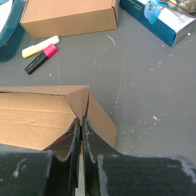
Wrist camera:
Q1. Is the surface at (107, 87) farther from the camera than the surface at (38, 116)?
a: No b: Yes
A1. b

Q2. Range to the surface at (59, 40)?
a: 185 cm b: 21 cm c: 90 cm d: 44 cm
A2. d

Q3. I'd like the distance from the camera to the box at pixel (13, 115).
a: 11 cm b: 7 cm c: 29 cm d: 18 cm
A3. d

Q4. Between the box at pixel (13, 115) and the surface at (59, 40), what's the distance?
a: 8 cm b: 20 cm c: 32 cm d: 13 cm
A4. c

Q5. If you stretched a string from the surface at (179, 147) straight to the surface at (107, 87), how long would it be?
a: 45 cm b: 28 cm c: 18 cm d: 71 cm
A5. c

